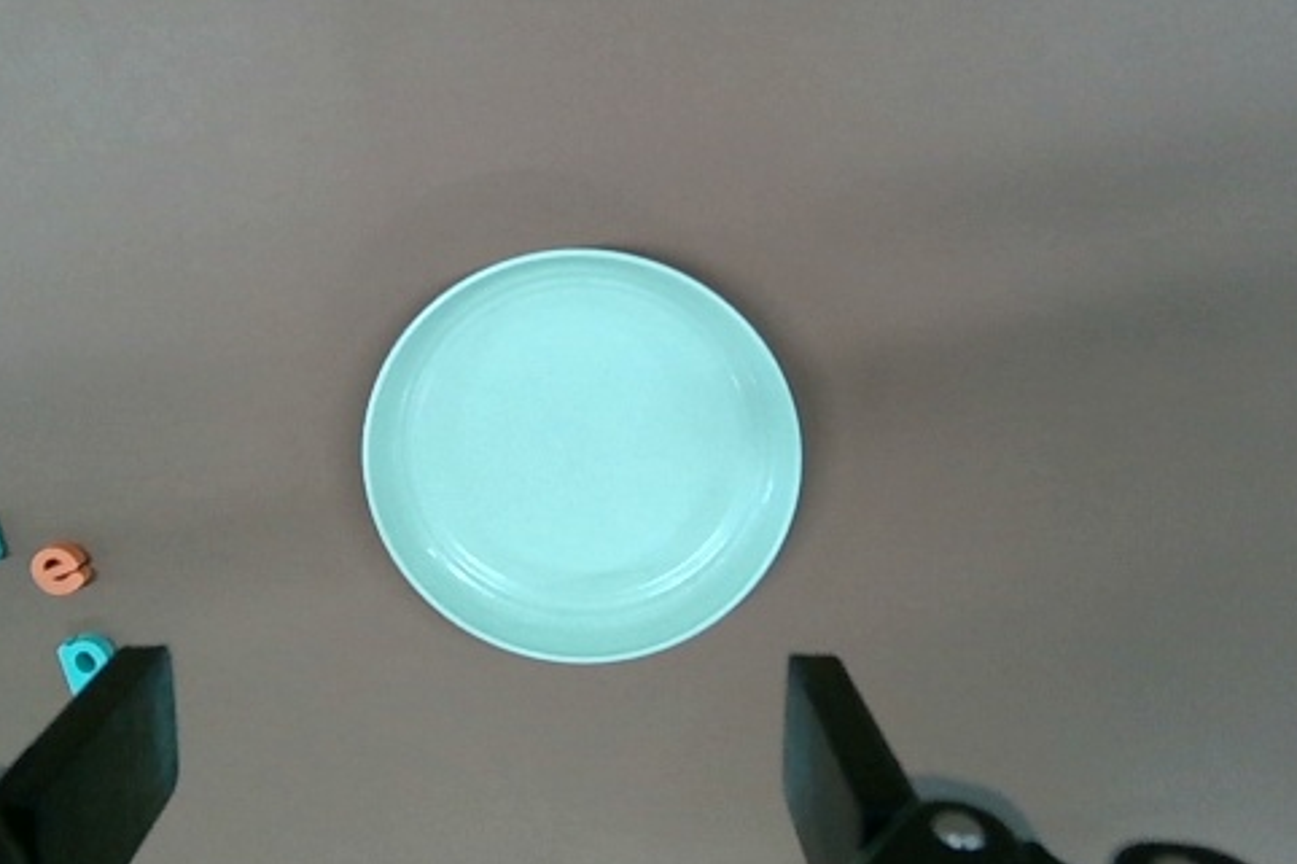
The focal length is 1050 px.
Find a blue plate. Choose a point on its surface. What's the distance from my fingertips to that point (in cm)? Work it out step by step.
Where the fingertips would meet: pixel (489, 676), depth ≈ 16.4 cm
Blue plate: pixel (585, 442), depth ≈ 48.9 cm
Forward = object depth - fingertip depth = 48.9 - 16.4 = 32.5 cm
Right of the fingertips ≈ 2.3 cm
Down from the fingertips ≈ 0.8 cm
Total distance = √(forward² + right² + down²) = √(32.5² + 2.3² + 0.8²) = 32.6 cm
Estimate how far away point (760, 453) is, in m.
0.475
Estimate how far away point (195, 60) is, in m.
0.462
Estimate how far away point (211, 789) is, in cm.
54.3
